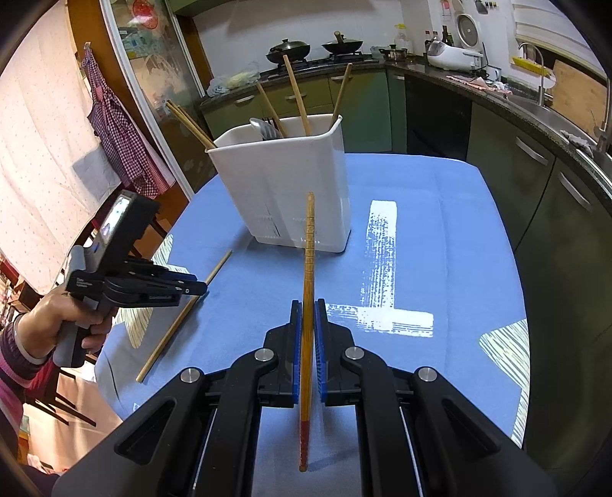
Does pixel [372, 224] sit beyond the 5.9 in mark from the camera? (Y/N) Y
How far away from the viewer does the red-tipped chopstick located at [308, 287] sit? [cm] About 12.5 cm
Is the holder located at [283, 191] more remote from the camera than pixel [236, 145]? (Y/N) Y
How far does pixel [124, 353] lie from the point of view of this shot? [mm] About 259 mm
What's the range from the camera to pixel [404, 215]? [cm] About 31.3 cm
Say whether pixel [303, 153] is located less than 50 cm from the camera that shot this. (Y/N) Y
